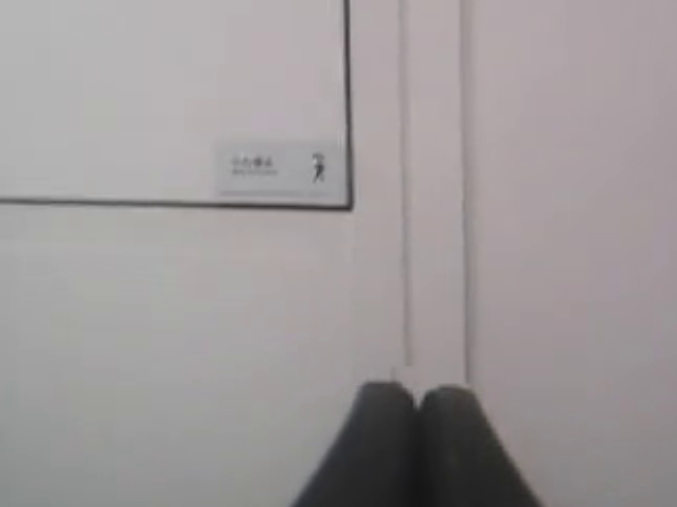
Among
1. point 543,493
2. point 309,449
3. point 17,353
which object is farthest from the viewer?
point 17,353

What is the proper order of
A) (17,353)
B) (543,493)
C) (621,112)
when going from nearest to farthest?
1. (621,112)
2. (543,493)
3. (17,353)

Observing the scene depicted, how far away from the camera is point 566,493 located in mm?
1091

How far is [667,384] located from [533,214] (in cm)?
21.9

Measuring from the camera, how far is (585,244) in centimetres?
105.2

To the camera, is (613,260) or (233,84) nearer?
(613,260)

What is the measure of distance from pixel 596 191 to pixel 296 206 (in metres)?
0.33

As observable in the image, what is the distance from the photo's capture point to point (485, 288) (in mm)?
1096

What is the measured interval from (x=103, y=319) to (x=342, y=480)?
46.84 inches

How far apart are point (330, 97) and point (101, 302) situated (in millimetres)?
373

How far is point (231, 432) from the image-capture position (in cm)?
121.5

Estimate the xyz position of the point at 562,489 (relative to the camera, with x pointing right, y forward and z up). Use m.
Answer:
(0.236, 1.092, -0.247)

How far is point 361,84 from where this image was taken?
1.10 m

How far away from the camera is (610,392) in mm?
1062

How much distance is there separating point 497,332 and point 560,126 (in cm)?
22.9

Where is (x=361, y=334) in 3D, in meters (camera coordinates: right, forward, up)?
(0.026, 1.151, -0.089)

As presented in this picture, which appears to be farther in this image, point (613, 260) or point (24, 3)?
point (24, 3)

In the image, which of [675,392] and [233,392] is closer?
[675,392]

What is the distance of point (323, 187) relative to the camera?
3.752 ft

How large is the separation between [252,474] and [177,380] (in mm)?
139

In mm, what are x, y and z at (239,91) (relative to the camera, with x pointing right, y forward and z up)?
(-109, 1150, 181)

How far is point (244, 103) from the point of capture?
115.1cm

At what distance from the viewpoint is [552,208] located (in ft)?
3.47
